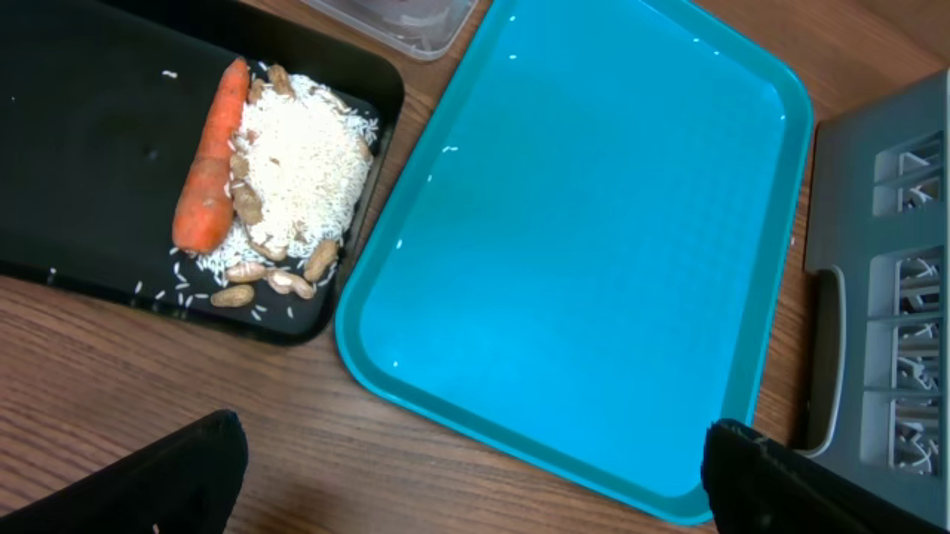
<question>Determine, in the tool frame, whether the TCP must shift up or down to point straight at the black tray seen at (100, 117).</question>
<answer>Up</answer>
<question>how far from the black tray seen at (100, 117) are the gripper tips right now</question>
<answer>Around 31.5 cm</answer>
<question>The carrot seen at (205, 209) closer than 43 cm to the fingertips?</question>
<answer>Yep</answer>
